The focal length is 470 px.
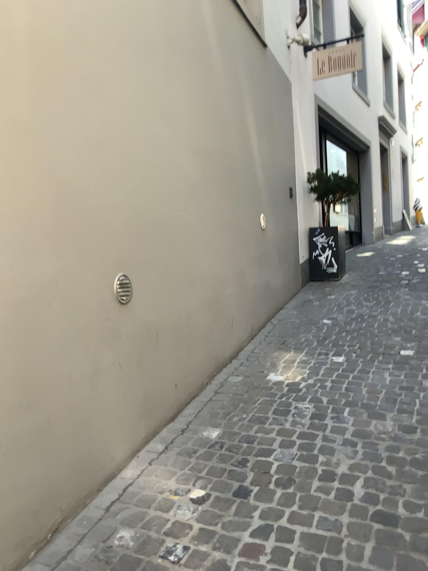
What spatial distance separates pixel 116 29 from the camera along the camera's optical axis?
7.68ft

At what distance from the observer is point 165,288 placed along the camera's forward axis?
2.77m

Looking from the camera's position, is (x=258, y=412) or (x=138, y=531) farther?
(x=258, y=412)

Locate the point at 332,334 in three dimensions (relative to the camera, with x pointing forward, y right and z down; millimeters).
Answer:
(4062, 1006, 435)

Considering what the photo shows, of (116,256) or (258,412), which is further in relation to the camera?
(258,412)

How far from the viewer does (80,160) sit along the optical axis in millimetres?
2066

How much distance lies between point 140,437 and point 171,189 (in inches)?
56.6

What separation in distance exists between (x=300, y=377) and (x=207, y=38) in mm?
2560

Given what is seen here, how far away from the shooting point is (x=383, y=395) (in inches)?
110

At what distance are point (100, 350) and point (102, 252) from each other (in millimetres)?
454

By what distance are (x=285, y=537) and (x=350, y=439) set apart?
2.49ft

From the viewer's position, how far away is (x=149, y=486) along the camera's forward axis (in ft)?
6.93

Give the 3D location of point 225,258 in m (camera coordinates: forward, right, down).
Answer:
(3.72, 0.08, -0.20)

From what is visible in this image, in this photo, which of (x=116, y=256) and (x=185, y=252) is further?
(x=185, y=252)

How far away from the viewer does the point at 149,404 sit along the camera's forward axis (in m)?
2.55

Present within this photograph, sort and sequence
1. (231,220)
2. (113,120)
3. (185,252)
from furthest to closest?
(231,220) > (185,252) > (113,120)

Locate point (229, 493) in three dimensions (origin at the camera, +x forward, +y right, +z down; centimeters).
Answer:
(202, 6, 89)

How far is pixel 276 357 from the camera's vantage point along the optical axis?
3.66m

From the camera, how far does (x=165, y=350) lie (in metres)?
2.73

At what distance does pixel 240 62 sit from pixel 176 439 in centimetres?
338

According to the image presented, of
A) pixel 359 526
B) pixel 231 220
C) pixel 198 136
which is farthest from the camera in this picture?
pixel 231 220

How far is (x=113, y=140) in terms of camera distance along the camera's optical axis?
7.57 feet

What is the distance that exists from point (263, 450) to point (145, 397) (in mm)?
671
